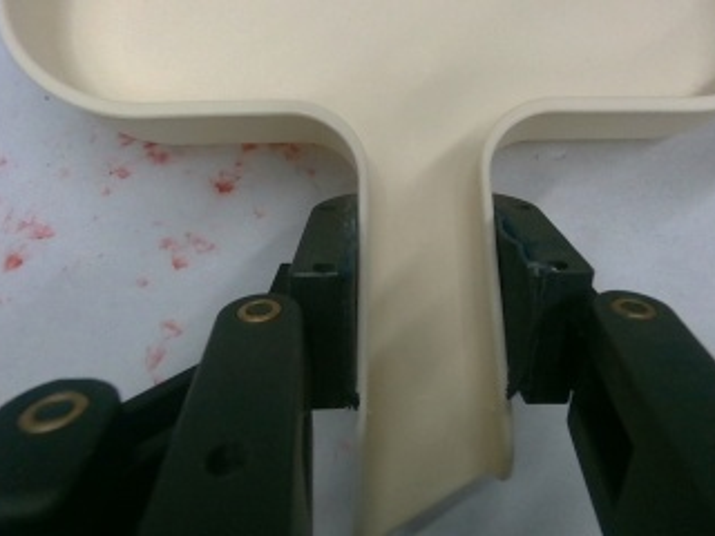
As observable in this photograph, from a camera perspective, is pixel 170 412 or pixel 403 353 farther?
pixel 403 353

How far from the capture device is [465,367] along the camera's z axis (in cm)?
9.3

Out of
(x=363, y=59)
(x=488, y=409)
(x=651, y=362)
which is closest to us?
(x=651, y=362)

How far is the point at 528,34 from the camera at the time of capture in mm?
110

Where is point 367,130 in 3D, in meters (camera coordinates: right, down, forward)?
(0.002, -0.031, 0.108)

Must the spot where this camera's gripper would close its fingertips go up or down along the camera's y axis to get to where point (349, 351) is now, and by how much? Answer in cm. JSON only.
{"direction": "down", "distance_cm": 1.8}

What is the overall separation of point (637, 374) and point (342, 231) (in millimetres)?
51

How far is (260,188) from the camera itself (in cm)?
12.1

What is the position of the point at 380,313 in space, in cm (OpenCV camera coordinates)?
(0.5, 0.9, 9.8)

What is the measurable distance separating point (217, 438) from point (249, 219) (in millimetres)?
76

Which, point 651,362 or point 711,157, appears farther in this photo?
point 711,157

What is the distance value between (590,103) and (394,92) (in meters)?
0.042

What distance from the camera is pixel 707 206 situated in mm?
112

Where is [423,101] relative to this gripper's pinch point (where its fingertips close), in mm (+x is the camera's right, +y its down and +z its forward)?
(2, -33, 1)

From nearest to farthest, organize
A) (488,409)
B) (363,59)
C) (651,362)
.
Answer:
(651,362) < (488,409) < (363,59)

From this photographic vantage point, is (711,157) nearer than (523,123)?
No

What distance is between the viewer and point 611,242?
113mm

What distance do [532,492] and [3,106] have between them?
6.28 inches

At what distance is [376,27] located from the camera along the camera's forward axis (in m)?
0.113

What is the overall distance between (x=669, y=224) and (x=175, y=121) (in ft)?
0.371

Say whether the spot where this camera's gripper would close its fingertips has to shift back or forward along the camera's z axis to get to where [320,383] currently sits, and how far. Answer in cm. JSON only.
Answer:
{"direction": "back", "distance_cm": 2.8}

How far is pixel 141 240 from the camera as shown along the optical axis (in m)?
0.122

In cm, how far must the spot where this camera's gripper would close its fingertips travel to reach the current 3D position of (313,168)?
3.4

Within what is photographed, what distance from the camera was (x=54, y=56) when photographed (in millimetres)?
107

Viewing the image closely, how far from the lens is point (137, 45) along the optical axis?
0.370 ft

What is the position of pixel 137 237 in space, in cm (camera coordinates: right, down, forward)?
(-5.3, -0.7, 12.2)

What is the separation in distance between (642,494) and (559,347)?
0.082ft
